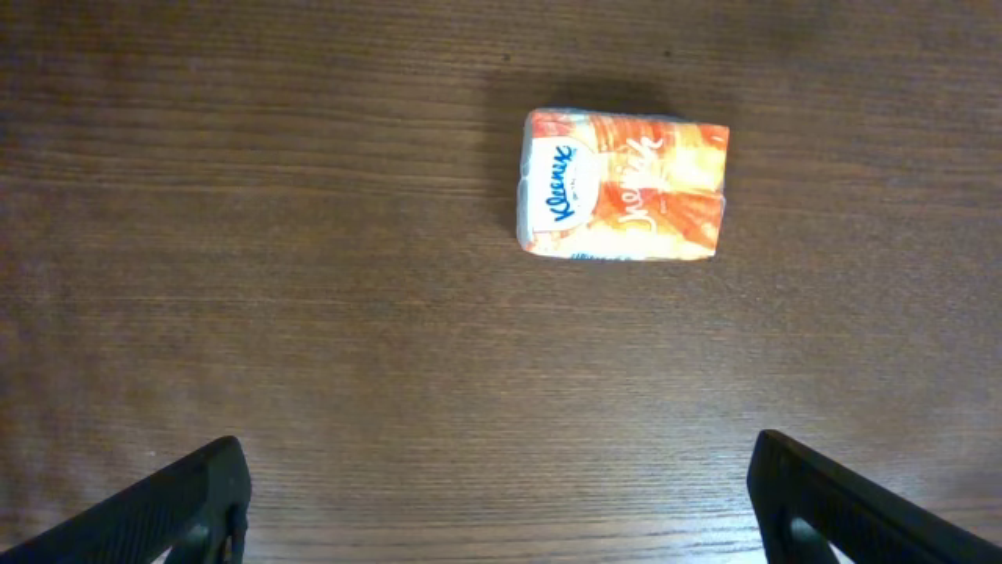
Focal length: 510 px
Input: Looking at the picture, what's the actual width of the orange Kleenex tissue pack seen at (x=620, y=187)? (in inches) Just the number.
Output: 2.0
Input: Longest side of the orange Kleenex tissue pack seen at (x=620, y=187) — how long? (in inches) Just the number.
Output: 3.0
